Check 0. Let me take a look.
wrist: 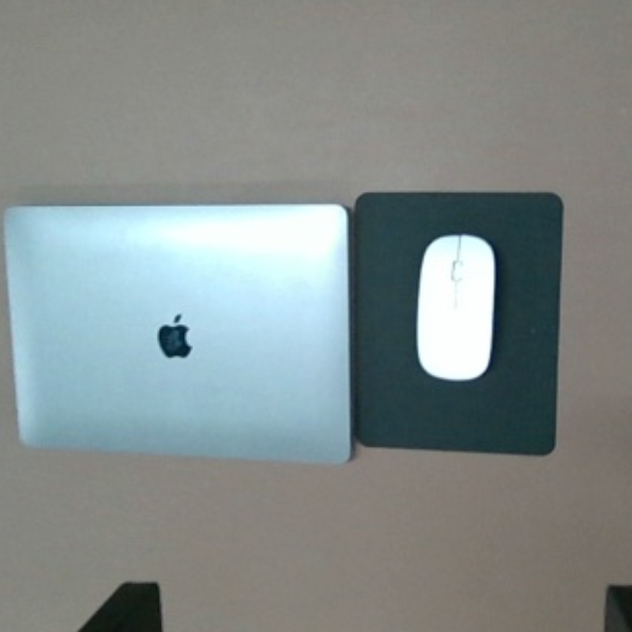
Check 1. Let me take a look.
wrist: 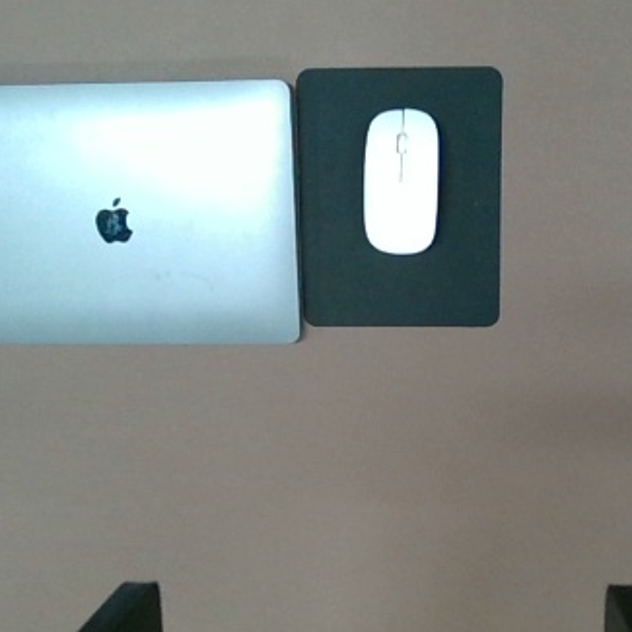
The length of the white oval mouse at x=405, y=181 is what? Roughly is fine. 11cm
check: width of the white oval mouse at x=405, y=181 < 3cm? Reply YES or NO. NO
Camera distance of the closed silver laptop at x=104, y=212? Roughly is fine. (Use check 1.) 62cm
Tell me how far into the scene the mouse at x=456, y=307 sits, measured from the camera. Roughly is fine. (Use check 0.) 59cm
